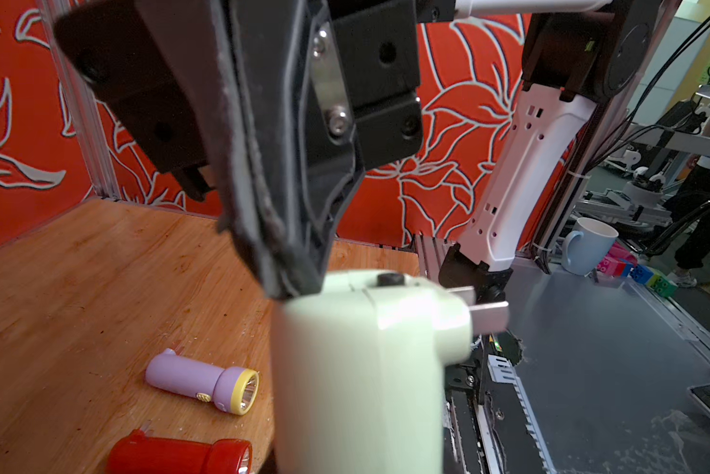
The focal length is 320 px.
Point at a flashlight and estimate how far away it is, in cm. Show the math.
Pixel: (226, 388)
Edges: (147, 367), (256, 395)
Size in the image = √((256 − 147)² + (395 − 367)²) = 113 px
True size ≈ 12.7 cm
Depth = focal length × true size / size in the image = 320 × 12.7 / 113 = 36.0 cm
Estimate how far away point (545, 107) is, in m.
0.328
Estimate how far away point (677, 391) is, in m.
0.495
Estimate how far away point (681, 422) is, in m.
0.448
